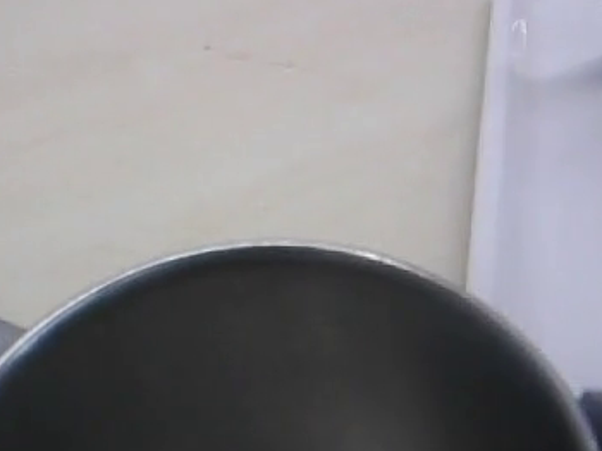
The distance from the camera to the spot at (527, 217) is 248 millimeters.
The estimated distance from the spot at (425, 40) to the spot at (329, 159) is 77 millimeters.
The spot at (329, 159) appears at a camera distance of 276 millimeters.
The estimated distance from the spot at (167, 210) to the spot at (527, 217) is 108 millimeters.
